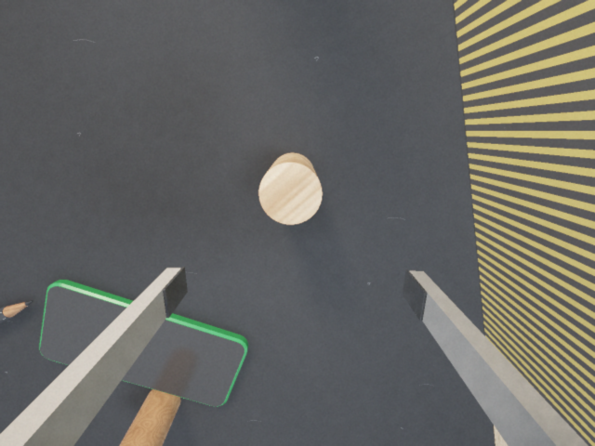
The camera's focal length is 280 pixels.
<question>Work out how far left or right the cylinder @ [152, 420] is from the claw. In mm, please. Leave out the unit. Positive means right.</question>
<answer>-113</answer>
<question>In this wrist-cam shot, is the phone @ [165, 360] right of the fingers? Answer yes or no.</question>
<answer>No</answer>
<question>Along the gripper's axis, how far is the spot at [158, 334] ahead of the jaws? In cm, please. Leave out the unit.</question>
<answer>8.4</answer>
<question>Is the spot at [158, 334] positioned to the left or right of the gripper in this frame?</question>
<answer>left</answer>
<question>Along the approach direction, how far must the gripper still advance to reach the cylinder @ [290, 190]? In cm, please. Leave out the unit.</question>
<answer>2.8</answer>
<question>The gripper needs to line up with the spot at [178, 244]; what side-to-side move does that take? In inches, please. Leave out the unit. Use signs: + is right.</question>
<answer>-3.4</answer>
